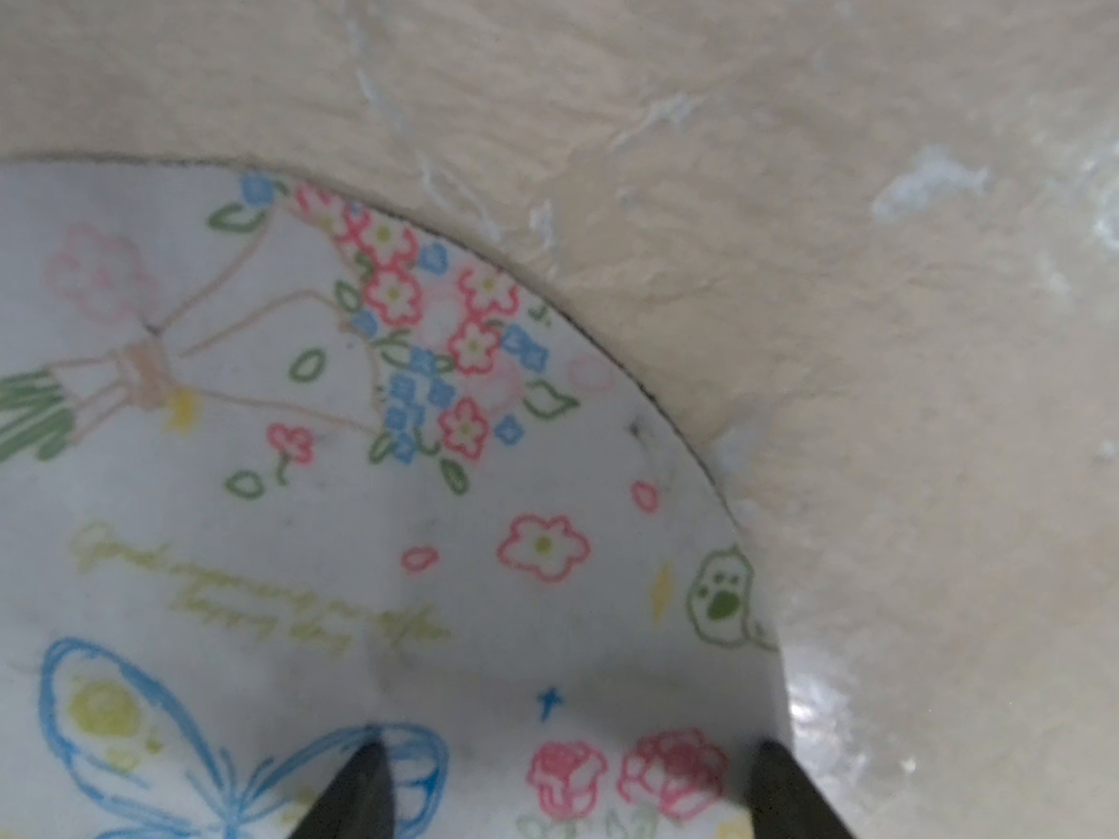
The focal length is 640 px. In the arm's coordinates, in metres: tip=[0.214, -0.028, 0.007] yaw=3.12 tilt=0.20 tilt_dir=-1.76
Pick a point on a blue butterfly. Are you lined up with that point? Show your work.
Blue butterfly: pixel (214, 818)
Spot straight below the gripper: (589, 777)
Error right in the picture ≈ -0.054 m
Error up in the picture ≈ -0.002 m
Picture right, in the arm's axes = (cos(yaw), sin(yaw)) = (cos(3.12), sin(3.12)) = (-1.000, 0.022)
Picture up, in the arm's axes = (-sin(yaw), cos(yaw)) = (-0.022, -1.000)
Move = error right · picture right + error up · picture up = -0.054 · (-1.000, 0.022) + (-0.002) · (-0.022, -1.000) = (0.054, 0.001) m
New position = tip + move = (0.214, -0.028) + (0.054, 0.001) = (0.268, -0.027) m
Length of the move = √(0.054² + 0.001²) = 0.054 m
Lined up (within 0.02 m)? 0.054 ≥ 0.02, so no
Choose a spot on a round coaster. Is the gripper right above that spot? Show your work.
Round coaster: pixel (182, 490)
Spot straight below the gripper: (589, 777)
Error right in the picture ≈ -0.051 m
Error up in the picture ≈ 0.045 m
Picture right, in the arm's axes = (cos(yaw), sin(yaw)) = (cos(3.12), sin(3.12)) = (-1.000, 0.022)
Picture up, in the arm's axes = (-sin(yaw), cos(yaw)) = (-0.022, -1.000)
Move = error right · picture right + error up · picture up = -0.051 · (-1.000, 0.022) + 0.045 · (-0.022, -1.000) = (0.050, -0.046) m
New position = tip + move = (0.214, -0.028) + (0.050, -0.046) = (0.264, -0.074) m
Length of the move = √(0.050² + (-0.046)²) = 0.068 m
Lined up (within 0.02 m)? 0.068 ≥ 0.02, so no
